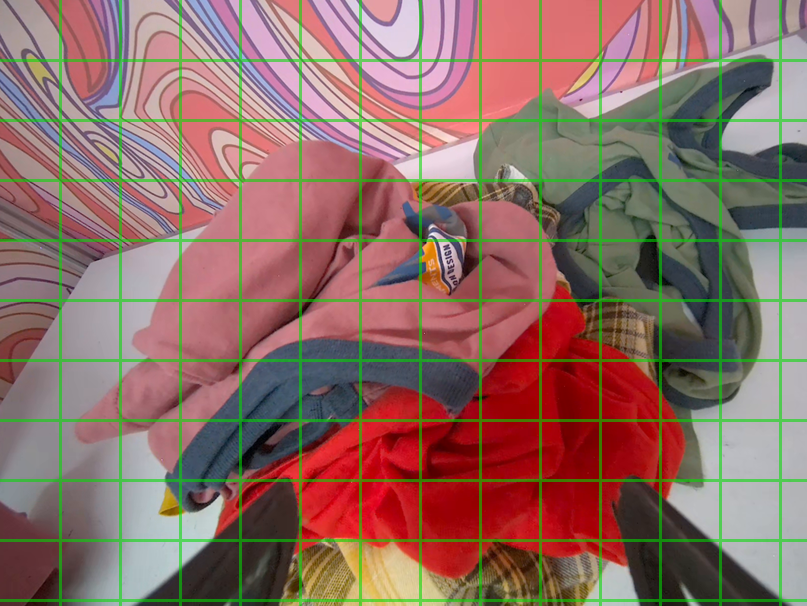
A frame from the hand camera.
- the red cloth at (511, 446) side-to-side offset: 3 centimetres right
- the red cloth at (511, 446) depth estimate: 16 centimetres
